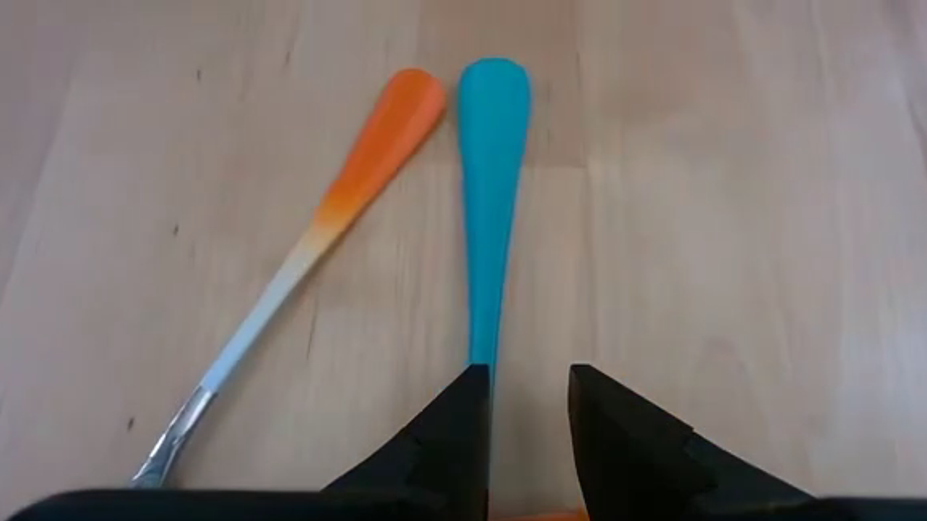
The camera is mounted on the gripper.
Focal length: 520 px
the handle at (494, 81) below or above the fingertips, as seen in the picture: above
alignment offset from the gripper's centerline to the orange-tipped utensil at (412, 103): left: 2.8 cm, up: 5.6 cm
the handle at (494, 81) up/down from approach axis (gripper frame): up: 6.2 cm
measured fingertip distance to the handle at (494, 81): 8.2 cm
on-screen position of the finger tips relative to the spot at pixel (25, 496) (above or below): above
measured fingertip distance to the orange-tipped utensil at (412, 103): 8.0 cm
